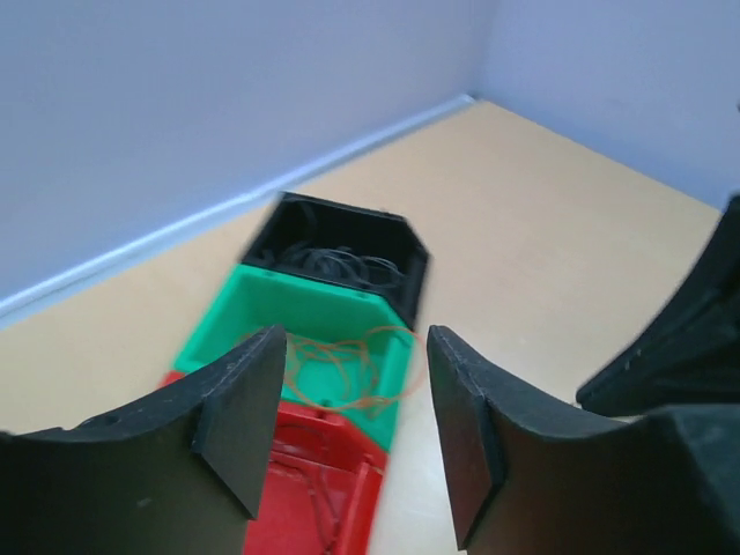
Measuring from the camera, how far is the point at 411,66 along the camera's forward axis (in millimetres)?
730

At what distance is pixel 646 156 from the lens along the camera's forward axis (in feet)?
2.456

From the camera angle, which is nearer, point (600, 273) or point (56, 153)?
point (56, 153)

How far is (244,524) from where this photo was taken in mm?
98

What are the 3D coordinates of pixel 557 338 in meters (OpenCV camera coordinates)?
(0.203, 0.059, 0.495)

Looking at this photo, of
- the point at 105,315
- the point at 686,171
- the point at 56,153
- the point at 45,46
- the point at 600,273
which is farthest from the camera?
the point at 686,171

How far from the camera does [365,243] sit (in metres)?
0.505

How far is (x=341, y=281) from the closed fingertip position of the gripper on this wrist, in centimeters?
26.6

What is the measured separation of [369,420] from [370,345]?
0.094 m

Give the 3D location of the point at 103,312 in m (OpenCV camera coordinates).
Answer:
(-0.281, 0.030, 0.467)

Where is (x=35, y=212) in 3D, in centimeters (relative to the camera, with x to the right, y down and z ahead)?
(-33.6, -7.1, 44.4)

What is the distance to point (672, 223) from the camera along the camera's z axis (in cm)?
66.2

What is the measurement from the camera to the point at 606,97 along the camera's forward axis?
2.474 feet

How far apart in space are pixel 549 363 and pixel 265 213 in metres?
0.393

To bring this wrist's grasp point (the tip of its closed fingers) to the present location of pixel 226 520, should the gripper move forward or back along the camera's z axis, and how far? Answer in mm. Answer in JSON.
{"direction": "back", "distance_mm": 64}

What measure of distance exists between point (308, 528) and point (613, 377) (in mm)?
246

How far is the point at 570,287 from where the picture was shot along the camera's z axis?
21.71 inches

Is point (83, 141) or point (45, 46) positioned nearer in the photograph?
point (45, 46)

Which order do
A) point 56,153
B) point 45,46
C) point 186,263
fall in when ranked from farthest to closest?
point 186,263
point 56,153
point 45,46

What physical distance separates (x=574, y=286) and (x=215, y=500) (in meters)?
0.549

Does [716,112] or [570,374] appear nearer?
[570,374]

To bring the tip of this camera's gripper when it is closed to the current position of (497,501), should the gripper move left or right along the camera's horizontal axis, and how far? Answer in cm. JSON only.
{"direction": "right", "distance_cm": 2.3}

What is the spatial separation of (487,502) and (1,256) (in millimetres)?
542

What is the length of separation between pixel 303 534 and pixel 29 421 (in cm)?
25.6

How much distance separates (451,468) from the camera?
98 mm

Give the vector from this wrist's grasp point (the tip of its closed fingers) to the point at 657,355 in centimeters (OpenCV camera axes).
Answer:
(14.0, 1.8, 6.3)

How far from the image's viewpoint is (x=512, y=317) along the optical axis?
1.675ft
